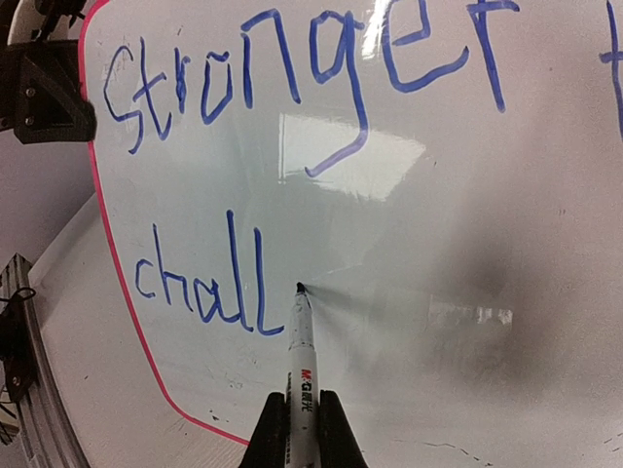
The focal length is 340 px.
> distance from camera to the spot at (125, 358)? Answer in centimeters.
31.1 centimeters
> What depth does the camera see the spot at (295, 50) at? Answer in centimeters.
10.8 centimeters
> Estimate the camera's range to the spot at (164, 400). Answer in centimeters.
27.1 centimeters
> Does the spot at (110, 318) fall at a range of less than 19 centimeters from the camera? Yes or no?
no
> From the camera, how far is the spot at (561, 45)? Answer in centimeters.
7.2 centimeters
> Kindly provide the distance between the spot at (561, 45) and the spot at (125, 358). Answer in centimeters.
41.2 centimeters
